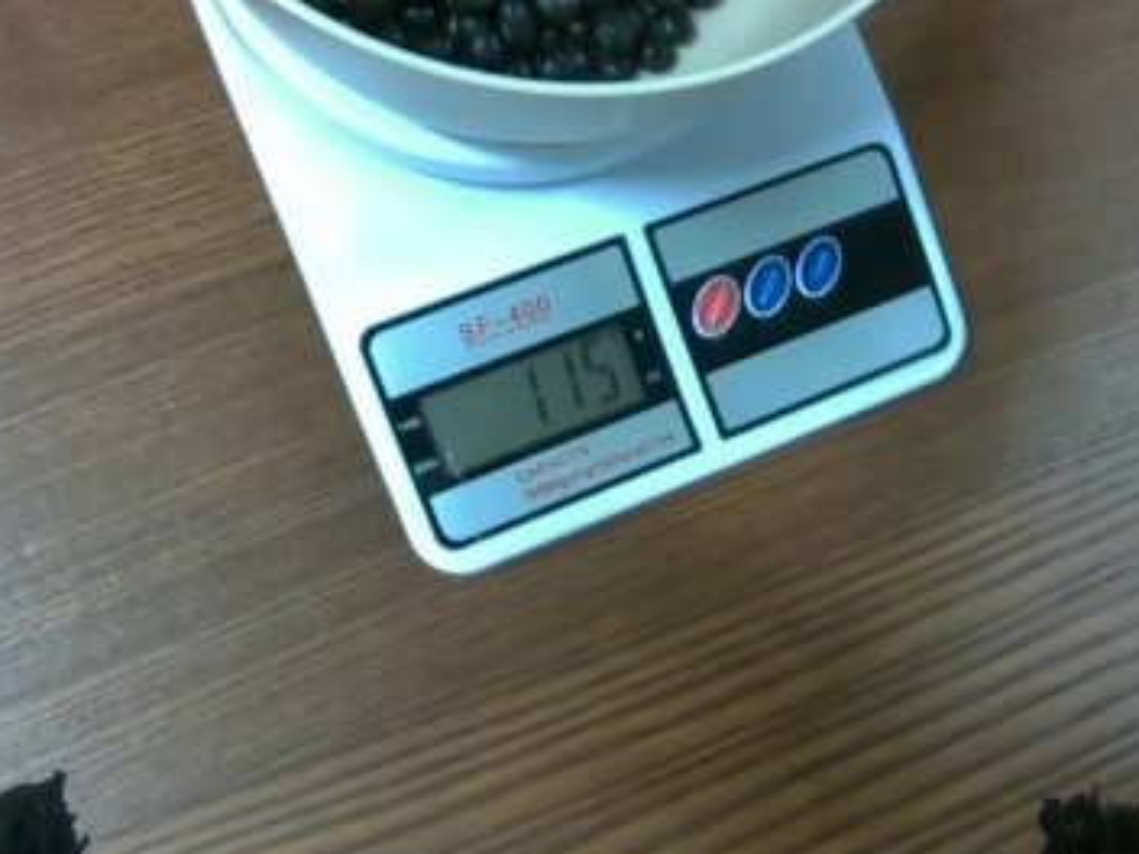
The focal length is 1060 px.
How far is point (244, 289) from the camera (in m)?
0.259
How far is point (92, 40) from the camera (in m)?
0.258
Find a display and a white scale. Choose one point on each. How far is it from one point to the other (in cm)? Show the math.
Display: pixel (564, 389), depth: about 25.2 cm
White scale: pixel (613, 328), depth: about 25.3 cm
Offset in the image plane: about 1.9 cm
Depth offset = 25.3 - 25.2 = 0.1 cm
Total distance = sqrt(offset in the image plane^2 + depth offset^2) = sqrt(1.9^2 + 0.1^2) = 1.9 cm
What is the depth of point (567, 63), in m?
0.227
